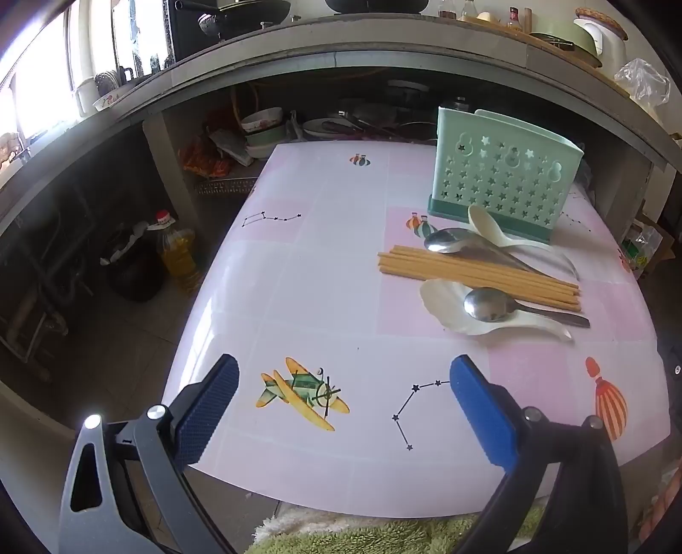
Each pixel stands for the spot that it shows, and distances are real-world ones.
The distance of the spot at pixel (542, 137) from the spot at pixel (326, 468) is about thirty-seven centimetres.
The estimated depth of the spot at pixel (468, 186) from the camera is twenty-eight centimetres.
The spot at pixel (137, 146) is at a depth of sixty-eight centimetres.
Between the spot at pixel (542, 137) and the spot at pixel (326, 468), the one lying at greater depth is the spot at pixel (542, 137).
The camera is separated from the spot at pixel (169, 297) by ninety-two centimetres.
